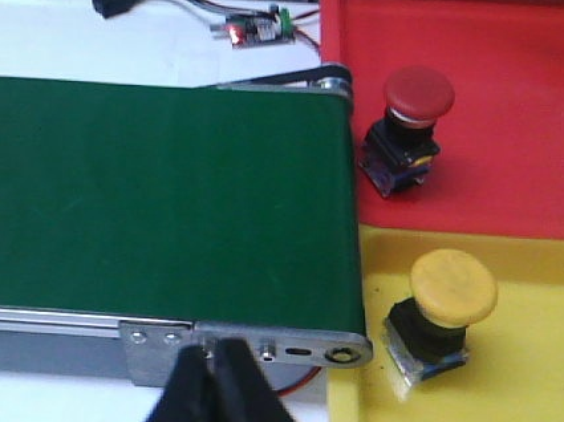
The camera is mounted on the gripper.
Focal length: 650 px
<question>What width must the gripper clear to close on the yellow button seen at (454, 289)?</question>
<answer>4 cm.</answer>
<question>Which is nearest the camera out of the shallow red plastic tray and the red button seen at (418, 92)?</question>
<answer>The red button.</answer>
<question>Is the width of the red button seen at (418, 92) above 2 cm?</question>
<answer>Yes.</answer>
